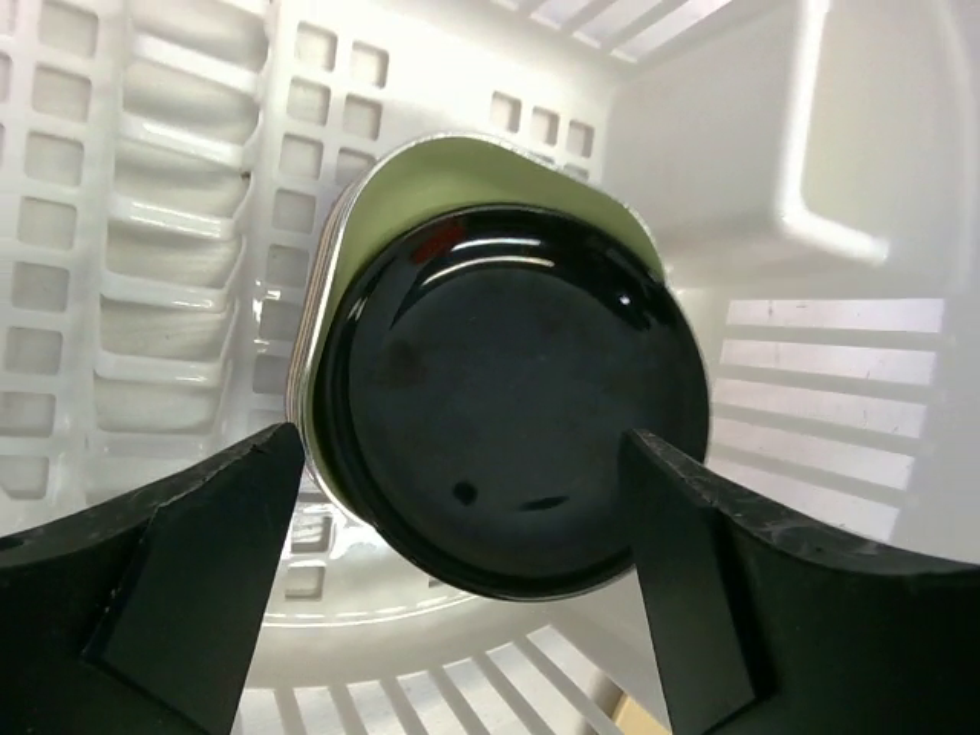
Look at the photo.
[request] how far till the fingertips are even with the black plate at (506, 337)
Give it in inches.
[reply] 2.6 inches.
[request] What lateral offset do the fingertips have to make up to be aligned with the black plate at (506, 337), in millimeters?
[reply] 15 millimeters right.
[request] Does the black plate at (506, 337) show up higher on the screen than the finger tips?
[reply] Yes.
